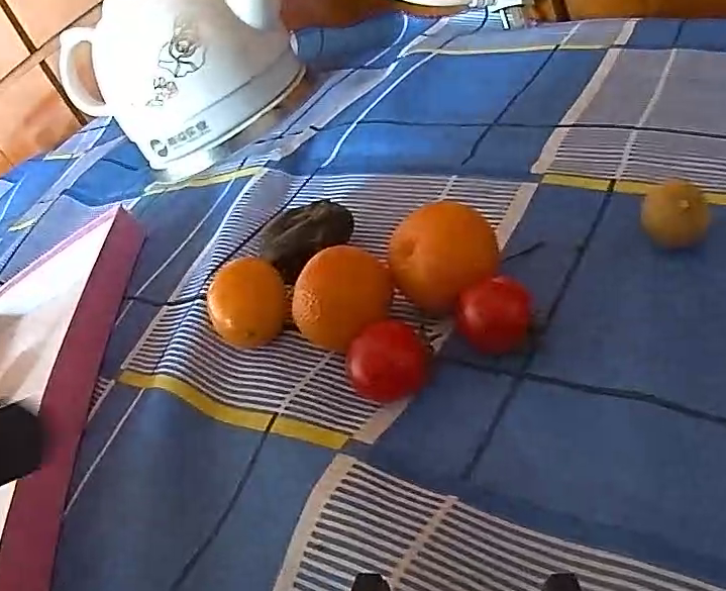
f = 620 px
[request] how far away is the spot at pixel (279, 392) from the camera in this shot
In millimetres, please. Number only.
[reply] 236
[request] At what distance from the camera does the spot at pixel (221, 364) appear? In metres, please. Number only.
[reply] 0.265
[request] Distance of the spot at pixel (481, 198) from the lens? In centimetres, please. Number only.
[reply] 28.1
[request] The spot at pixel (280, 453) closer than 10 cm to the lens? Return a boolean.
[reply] false
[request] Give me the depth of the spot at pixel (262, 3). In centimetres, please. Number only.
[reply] 42.0
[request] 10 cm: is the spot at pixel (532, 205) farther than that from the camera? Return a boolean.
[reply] true
